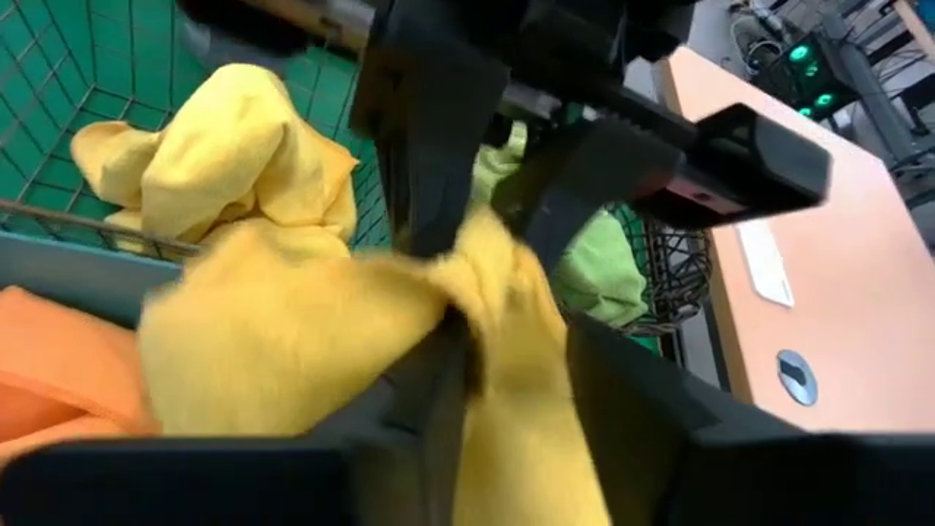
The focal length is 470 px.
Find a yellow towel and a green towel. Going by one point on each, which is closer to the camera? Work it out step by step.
Yellow towel: pixel (238, 162), depth ≈ 27.8 cm
Green towel: pixel (599, 282), depth ≈ 39.0 cm
Comparison: 27.8 < 39.0
Closer: yellow towel
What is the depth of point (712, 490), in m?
0.05
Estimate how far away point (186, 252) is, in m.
0.27
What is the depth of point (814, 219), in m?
0.87
